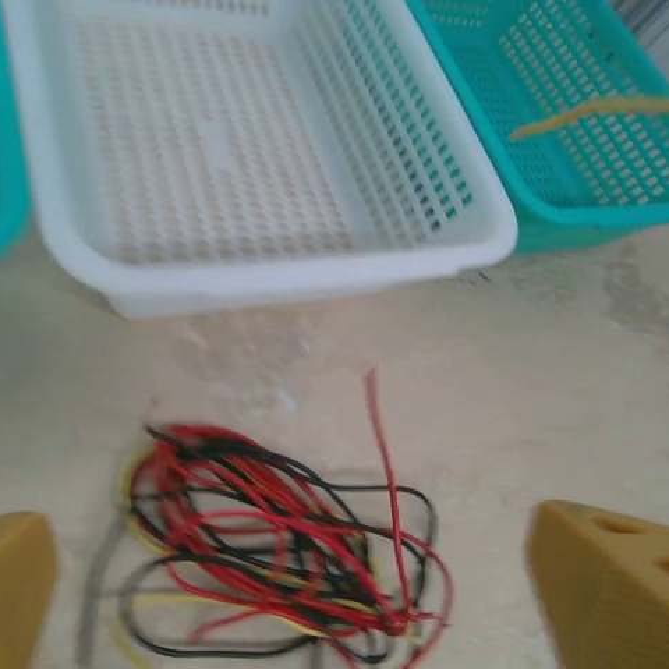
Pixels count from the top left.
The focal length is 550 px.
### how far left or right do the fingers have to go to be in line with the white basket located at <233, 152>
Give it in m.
left 0.040 m

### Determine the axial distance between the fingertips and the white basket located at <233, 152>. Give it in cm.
35.5 cm

